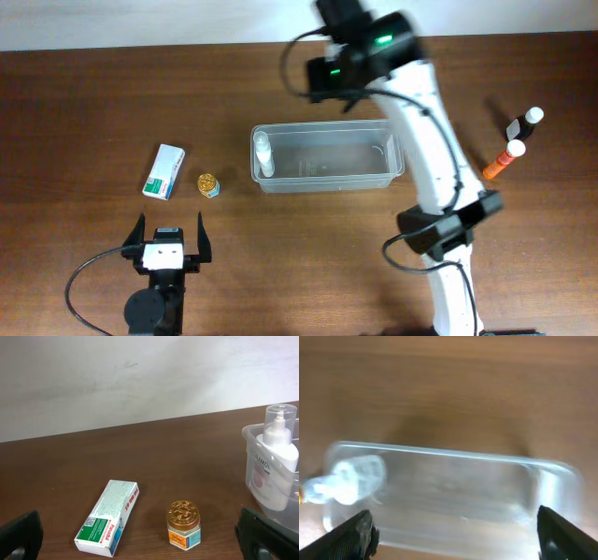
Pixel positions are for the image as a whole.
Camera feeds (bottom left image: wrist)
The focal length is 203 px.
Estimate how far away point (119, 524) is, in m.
0.278
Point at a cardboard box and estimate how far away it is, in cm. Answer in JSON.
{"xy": [107, 518], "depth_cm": 27.4}
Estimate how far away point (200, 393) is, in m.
0.581
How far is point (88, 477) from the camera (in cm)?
42.0
